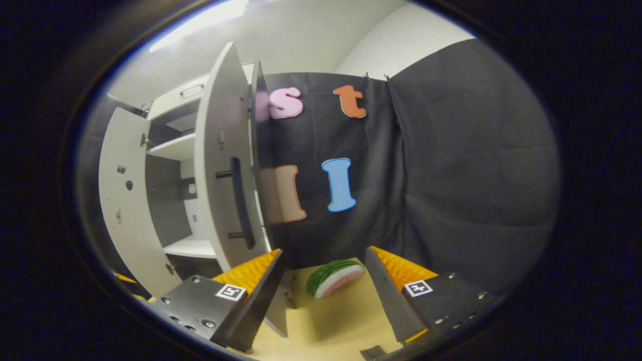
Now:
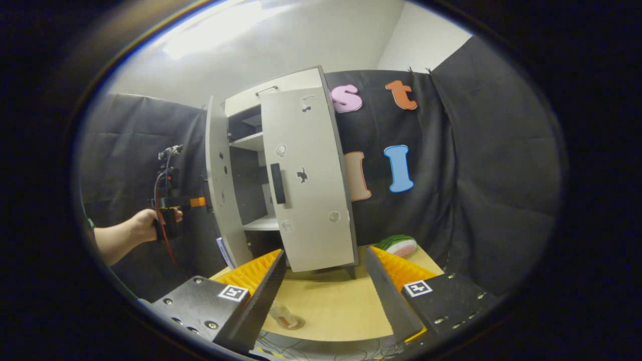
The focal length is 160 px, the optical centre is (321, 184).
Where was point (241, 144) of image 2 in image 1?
[162, 151]
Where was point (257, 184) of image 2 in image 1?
[178, 200]
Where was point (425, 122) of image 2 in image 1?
[373, 132]
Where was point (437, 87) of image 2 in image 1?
[392, 95]
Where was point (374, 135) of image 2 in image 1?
[313, 146]
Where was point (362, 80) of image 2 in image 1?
[309, 83]
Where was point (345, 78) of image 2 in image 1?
[290, 80]
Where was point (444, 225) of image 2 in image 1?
[393, 243]
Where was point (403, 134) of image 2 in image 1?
[346, 146]
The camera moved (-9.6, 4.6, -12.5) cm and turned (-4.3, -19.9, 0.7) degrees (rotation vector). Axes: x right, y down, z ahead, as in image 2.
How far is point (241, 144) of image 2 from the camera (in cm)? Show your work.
Match in image 1: (162, 151)
Lens distortion: too large to triangulate
Estimated depth ~ 69.0 cm
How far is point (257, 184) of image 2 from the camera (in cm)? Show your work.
Match in image 1: (178, 200)
Lens distortion: too large to triangulate
Estimated depth ~ 88.5 cm
